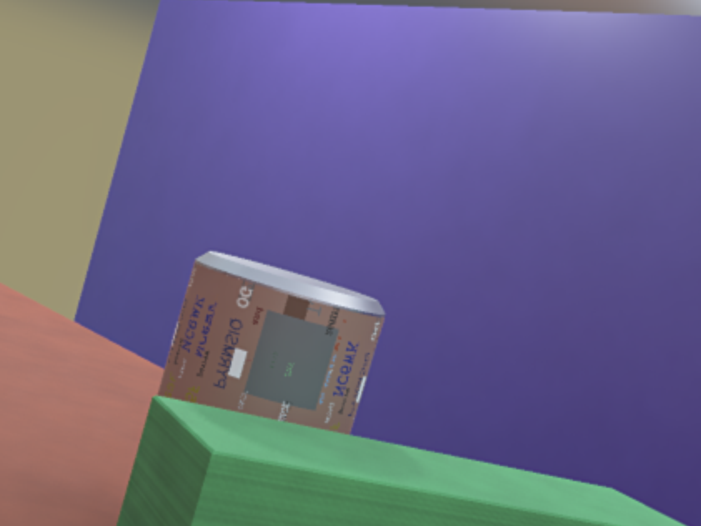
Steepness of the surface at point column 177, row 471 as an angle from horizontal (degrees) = 90
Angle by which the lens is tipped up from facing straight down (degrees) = 89
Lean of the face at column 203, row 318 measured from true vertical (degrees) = 0
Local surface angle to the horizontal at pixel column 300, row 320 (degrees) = 90
